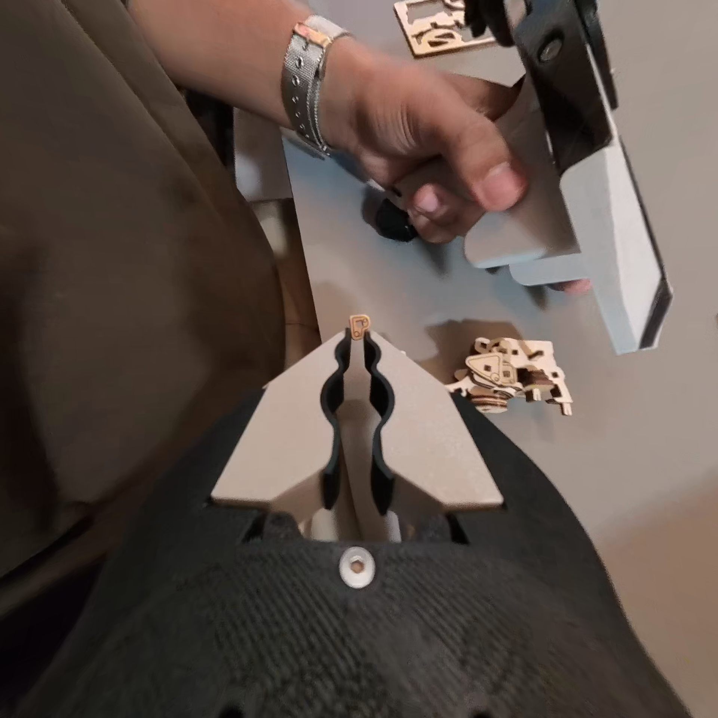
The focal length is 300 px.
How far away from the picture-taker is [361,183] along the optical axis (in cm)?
23.1

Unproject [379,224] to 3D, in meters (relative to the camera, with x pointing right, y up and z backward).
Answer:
(0.014, 0.093, -0.209)

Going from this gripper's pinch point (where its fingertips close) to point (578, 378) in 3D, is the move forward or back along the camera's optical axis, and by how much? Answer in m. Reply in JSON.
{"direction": "forward", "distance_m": 0.019}

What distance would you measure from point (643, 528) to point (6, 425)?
267 mm

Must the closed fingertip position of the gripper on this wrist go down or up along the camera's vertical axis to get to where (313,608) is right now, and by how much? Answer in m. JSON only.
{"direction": "down", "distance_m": 0.052}

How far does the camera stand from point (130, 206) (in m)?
0.143

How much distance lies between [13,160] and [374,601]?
0.181m

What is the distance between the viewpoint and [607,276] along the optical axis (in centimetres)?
9.7

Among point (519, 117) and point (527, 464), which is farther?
point (519, 117)

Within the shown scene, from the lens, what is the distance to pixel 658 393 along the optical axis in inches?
6.57

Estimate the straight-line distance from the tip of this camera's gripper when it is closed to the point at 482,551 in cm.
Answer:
11.2

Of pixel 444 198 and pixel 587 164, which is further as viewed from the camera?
pixel 444 198

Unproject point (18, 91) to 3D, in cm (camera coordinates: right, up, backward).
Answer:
(-12.4, 9.7, -11.0)

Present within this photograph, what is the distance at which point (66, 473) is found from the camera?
0.117 meters

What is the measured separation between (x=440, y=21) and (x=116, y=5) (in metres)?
0.283

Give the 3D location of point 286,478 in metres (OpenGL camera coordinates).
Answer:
(-0.016, -0.027, -0.068)

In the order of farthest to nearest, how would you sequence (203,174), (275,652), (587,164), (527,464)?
(203,174), (587,164), (527,464), (275,652)

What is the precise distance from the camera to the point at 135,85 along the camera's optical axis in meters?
0.160

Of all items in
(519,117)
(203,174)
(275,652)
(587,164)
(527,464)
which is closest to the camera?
(275,652)

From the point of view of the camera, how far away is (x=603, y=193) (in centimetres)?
9.3

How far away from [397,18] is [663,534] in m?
0.465

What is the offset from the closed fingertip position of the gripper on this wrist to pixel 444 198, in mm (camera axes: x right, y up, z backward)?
(46, 71, -9)

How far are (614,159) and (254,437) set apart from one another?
13.3 cm

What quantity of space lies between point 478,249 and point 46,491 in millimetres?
197

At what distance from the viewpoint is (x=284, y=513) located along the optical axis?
61mm

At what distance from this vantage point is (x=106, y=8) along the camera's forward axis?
15.2cm
